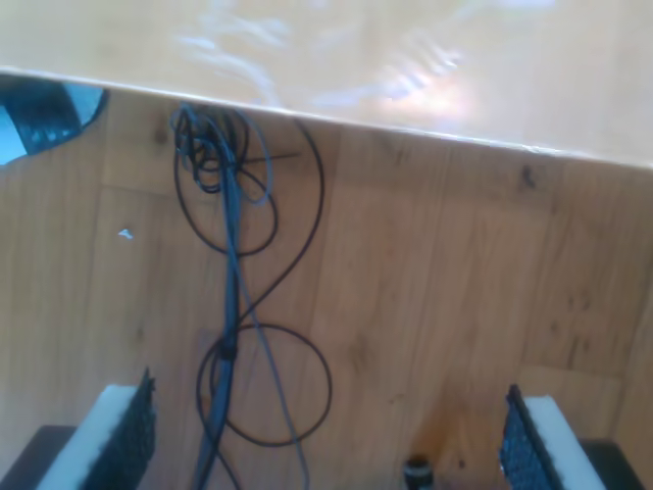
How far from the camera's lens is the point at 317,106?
332mm

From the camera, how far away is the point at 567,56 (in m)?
0.325

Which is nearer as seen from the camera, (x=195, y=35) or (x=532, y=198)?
(x=195, y=35)

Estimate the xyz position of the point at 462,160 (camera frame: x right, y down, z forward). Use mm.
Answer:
(90, -58, 439)

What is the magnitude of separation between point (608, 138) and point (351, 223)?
181 millimetres

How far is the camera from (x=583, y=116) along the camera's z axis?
333 millimetres

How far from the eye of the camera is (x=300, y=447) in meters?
0.479

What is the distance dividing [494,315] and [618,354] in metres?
0.101

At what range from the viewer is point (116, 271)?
0.448 m

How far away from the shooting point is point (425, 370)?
47.2 centimetres

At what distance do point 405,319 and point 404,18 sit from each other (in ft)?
0.730

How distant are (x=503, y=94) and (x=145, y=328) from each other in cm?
29.5

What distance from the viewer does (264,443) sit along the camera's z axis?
1.567 feet

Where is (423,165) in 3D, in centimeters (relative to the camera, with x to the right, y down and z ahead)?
(6.4, -5.4, 44.1)

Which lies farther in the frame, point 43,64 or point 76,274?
point 76,274

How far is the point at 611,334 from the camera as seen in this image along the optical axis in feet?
1.549

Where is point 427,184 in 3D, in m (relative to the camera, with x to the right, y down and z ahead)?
(0.066, -0.042, 0.445)

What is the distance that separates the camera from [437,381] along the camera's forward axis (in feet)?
1.554

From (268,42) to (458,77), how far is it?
10.1cm

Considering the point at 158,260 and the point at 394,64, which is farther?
the point at 158,260

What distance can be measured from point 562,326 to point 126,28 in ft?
1.180
